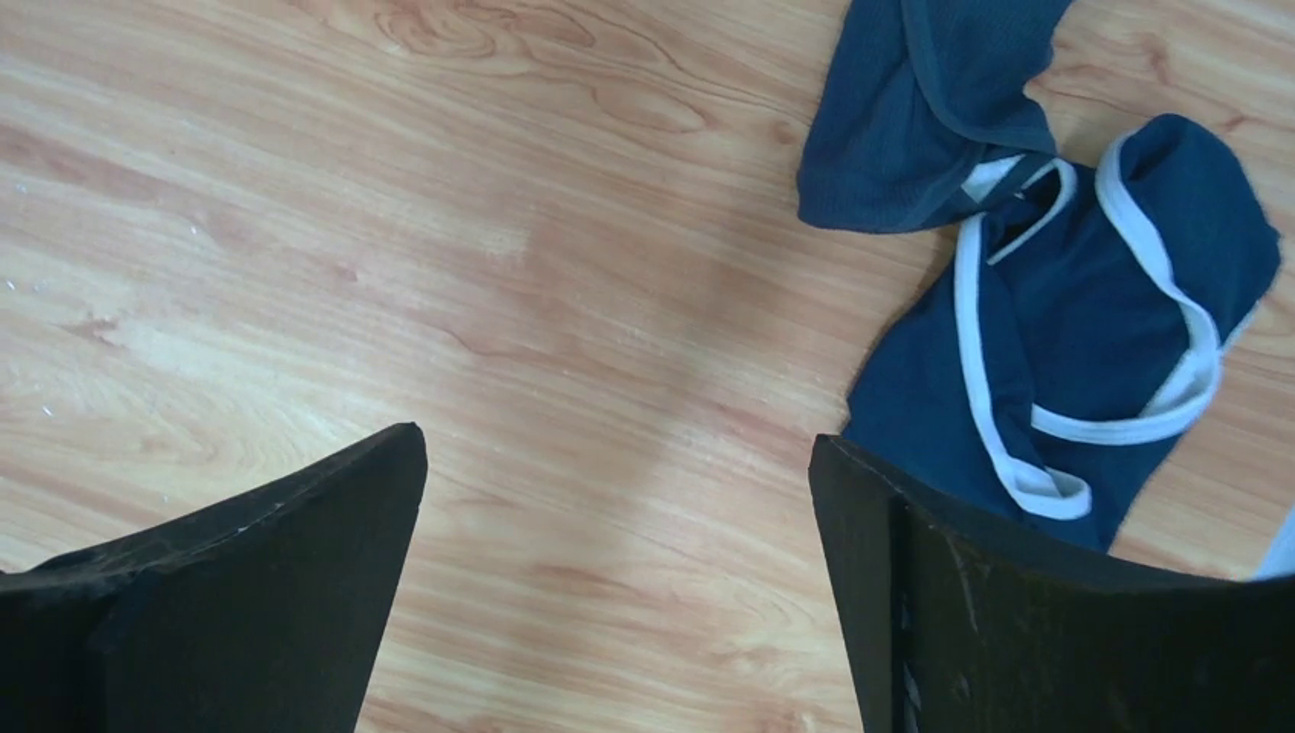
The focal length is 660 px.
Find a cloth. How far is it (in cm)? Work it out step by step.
Position in the image: (1040, 377)
Endpoints: (959, 237), (1204, 407)
Span in pixels = sqrt((1204 - 959)^2 + (407 - 237)^2) = 298 px
True span: about 10.9 cm
Depth = focal length * true span / span in pixels = 660 * 10.9 / 298 = 24.1 cm
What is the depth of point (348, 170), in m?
0.257
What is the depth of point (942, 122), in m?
0.233
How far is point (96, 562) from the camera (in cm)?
7.7
